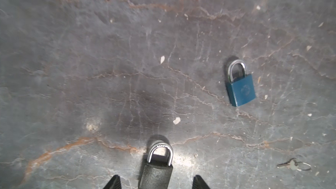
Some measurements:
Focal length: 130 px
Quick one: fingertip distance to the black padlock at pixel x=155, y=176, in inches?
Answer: 1.5 in
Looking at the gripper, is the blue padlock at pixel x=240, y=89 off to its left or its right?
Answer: right
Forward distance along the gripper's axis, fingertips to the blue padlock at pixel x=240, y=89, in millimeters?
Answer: 62 mm
